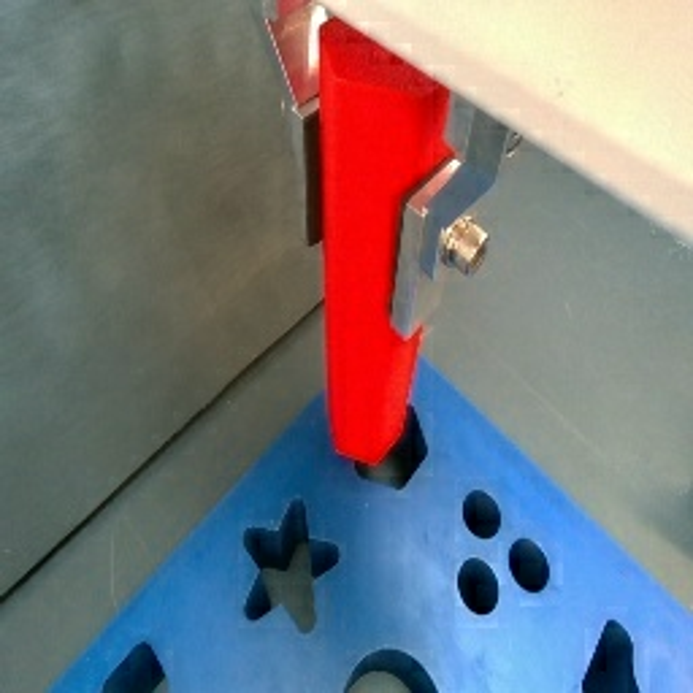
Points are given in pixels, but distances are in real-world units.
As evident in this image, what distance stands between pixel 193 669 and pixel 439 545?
0.379ft

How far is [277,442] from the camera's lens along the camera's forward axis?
0.225m

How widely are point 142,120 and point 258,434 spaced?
6.42 inches

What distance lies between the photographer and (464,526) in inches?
8.05

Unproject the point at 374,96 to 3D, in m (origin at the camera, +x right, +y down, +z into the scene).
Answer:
(0.009, -0.046, 0.101)

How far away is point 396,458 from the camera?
0.257 m

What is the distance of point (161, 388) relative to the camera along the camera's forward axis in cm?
26.8

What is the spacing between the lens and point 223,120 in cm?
28.2

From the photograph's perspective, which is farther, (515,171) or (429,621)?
(515,171)

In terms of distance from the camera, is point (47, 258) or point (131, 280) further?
point (131, 280)

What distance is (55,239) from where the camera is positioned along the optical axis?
235mm

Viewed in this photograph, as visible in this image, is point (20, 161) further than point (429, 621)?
Yes

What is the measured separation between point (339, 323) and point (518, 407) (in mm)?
189

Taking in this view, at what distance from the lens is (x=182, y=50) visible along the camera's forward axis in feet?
0.872

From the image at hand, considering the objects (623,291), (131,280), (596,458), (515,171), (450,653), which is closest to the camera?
(450,653)

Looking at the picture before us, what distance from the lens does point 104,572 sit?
23.9 cm

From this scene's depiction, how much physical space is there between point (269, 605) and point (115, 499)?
0.382ft

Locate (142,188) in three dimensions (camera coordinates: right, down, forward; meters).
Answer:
(-0.120, -0.074, 0.257)

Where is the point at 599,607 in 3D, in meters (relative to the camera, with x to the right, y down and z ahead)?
(0.117, 0.087, 0.188)

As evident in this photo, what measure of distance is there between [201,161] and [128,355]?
0.104m

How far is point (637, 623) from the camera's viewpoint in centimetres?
18.5

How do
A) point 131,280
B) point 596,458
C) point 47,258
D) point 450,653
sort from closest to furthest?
point 450,653 < point 47,258 < point 131,280 < point 596,458

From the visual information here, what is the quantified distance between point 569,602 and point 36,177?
313 millimetres
